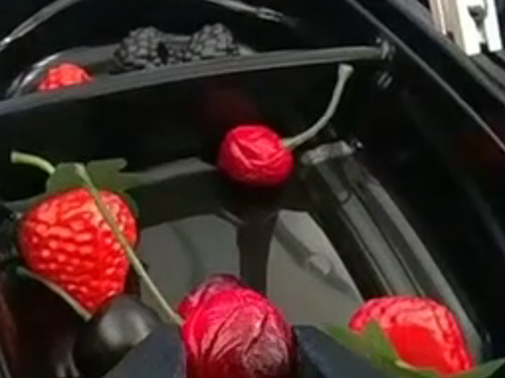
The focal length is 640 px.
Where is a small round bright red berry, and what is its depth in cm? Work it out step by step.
Location: (256, 157)
Opposite edges: (218, 155), (292, 155)
Span in the image = 292 - 218 = 74 px
Real span: about 2.5 cm
Depth = focal length * real span / span in the image = 640 * 2.5 / 74 = 21.6 cm
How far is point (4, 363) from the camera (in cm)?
12.5
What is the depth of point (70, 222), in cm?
17.3
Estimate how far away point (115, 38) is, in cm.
26.5
